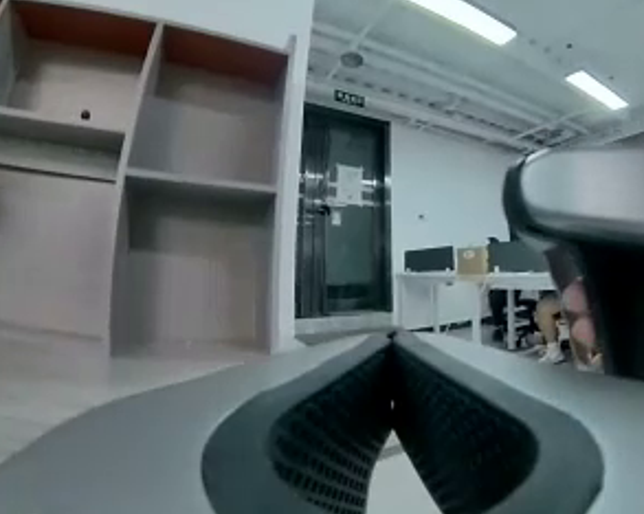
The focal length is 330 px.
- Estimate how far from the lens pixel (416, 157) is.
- Approximately 4.08 m.
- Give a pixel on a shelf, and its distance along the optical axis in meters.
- (89, 168), 0.54 m
